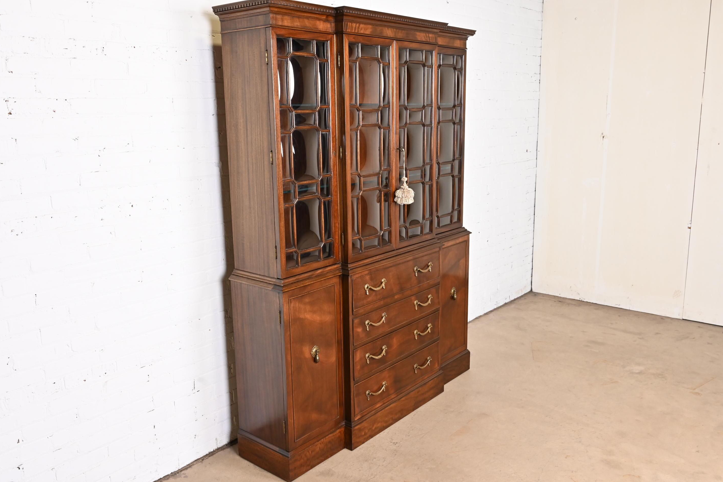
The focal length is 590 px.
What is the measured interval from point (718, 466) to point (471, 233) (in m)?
2.00

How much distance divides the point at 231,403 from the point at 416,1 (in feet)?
9.11

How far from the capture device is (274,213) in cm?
256

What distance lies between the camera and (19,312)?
223 cm

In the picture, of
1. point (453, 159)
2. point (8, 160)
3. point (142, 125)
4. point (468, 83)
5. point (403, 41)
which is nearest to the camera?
point (8, 160)

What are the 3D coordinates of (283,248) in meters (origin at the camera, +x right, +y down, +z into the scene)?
(-0.34, 0.03, 2.58)

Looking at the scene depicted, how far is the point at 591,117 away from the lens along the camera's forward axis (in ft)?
16.6

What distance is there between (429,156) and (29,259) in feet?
6.77

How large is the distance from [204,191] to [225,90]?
1.59ft

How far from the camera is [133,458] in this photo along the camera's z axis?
2.66 meters

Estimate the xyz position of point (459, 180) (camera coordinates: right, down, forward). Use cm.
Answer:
(61, -38, 370)

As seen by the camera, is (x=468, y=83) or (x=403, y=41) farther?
(x=468, y=83)

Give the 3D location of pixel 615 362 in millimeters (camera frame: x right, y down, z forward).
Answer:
(1720, 822, 4016)

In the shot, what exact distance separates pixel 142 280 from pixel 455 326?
199 centimetres

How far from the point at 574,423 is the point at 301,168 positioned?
2.03 meters

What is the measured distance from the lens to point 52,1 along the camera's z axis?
7.22 ft

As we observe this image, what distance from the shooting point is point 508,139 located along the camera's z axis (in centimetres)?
497

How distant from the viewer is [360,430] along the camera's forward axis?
305 cm

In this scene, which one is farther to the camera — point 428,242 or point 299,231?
point 428,242

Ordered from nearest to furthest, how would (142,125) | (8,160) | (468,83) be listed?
(8,160) < (142,125) < (468,83)

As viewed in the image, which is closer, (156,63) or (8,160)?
(8,160)

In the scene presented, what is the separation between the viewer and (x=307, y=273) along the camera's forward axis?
2715 millimetres

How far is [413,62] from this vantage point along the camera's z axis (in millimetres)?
3122
